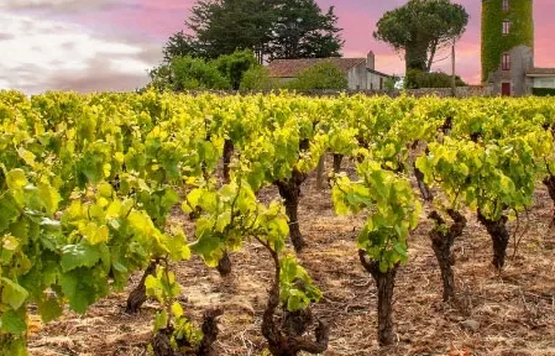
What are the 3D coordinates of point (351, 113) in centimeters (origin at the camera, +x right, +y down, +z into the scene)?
(171, -149, 1668)

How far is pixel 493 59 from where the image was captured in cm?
6608

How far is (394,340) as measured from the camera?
6.21 meters

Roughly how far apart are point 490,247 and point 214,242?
5289mm

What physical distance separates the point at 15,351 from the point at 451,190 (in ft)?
18.1

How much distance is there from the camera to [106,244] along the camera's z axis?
14.6 feet

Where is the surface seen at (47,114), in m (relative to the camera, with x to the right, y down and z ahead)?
(-5.71, -1.61, 18.71)

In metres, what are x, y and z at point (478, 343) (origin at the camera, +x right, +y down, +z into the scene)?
(1.71, 1.39, 6.17)

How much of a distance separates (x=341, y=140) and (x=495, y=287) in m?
3.79

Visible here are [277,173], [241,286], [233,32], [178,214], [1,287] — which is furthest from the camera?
[233,32]

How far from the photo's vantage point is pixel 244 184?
534 centimetres

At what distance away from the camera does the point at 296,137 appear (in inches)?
380

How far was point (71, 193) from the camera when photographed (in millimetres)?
8433

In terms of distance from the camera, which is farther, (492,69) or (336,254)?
(492,69)

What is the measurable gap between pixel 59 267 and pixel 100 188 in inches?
29.4

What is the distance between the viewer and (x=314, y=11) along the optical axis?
226ft

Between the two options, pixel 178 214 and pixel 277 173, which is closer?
pixel 277 173

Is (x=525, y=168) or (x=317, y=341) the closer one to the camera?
(x=317, y=341)

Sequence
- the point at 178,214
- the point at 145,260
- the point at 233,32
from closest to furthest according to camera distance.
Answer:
1. the point at 145,260
2. the point at 178,214
3. the point at 233,32

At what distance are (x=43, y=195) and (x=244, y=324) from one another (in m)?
2.71

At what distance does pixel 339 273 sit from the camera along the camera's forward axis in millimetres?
8282

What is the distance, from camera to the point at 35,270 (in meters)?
4.37

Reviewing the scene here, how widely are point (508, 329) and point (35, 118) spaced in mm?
11238
